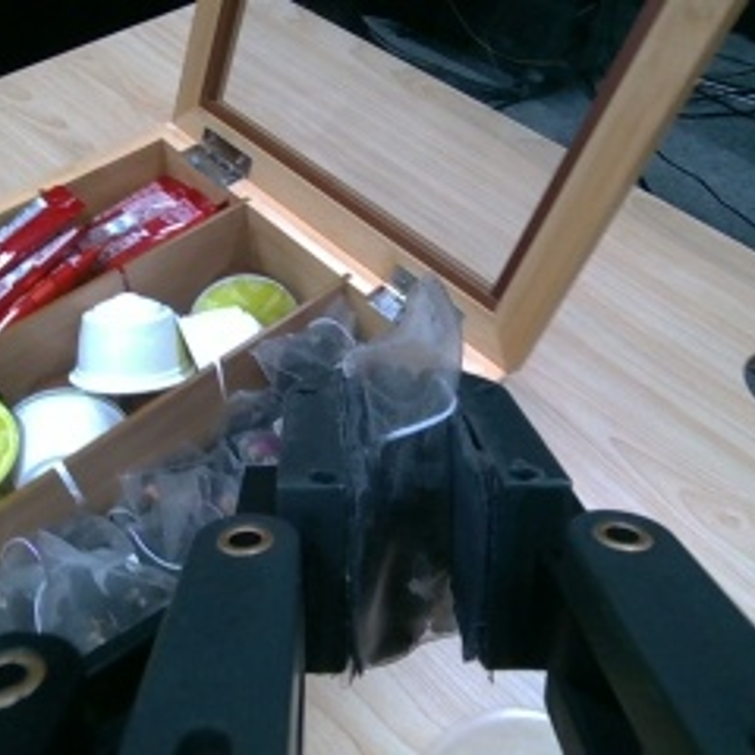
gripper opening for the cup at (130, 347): 4.1 cm
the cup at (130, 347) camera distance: 27.5 cm
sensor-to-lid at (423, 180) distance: 28.4 cm
